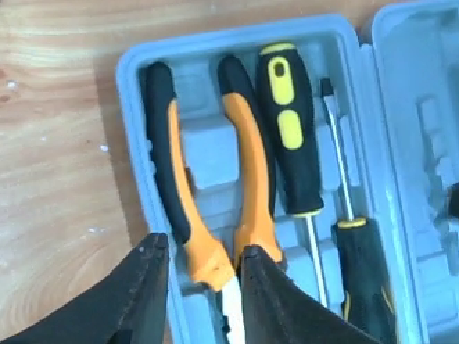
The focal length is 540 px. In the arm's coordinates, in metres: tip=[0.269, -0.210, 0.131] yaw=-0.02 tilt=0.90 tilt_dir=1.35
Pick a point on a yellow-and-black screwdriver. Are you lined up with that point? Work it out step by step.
Yellow-and-black screwdriver: pixel (368, 305)
Where the gripper would land if lowered straight down: (151, 225)
Error right in the image ≈ 0.111 m
Error up in the image ≈ -0.040 m
Image right, in the arm's axes = (cos(yaw), sin(yaw)) = (cos(-0.02), sin(-0.02)) = (1.000, -0.020)
Image up, in the arm's axes = (-sin(yaw), cos(yaw)) = (0.020, 1.000)
Move = error right × image right + error up × image up = 0.111 × (1.000, -0.020) + (-0.040) × (0.020, 1.000) = (0.110, -0.042) m
New position = tip + move = (0.269, -0.210) + (0.110, -0.042) = (0.379, -0.252) m
Length of the move = √(0.110² + (-0.042)²) = 0.118 m
Lined up (within 0.02 m)? 0.118 ≥ 0.02, so no
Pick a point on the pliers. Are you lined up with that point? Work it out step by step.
Pliers: pixel (211, 267)
Where the gripper would land if lowered straight down: (151, 225)
Error right in the image ≈ 0.027 m
Error up in the image ≈ -0.018 m
Image right, in the arm's axes = (cos(yaw), sin(yaw)) = (cos(-0.02), sin(-0.02)) = (1.000, -0.020)
Image up, in the arm's axes = (-sin(yaw), cos(yaw)) = (0.020, 1.000)
Move = error right × image right + error up × image up = 0.027 × (1.000, -0.020) + (-0.018) × (0.020, 1.000) = (0.027, -0.019) m
New position = tip + move = (0.269, -0.210) + (0.027, -0.019) = (0.296, -0.229) m
Length of the move = √(0.027² + (-0.019)²) = 0.033 m
Lined up (within 0.02 m)? 0.033 ≥ 0.02, so no
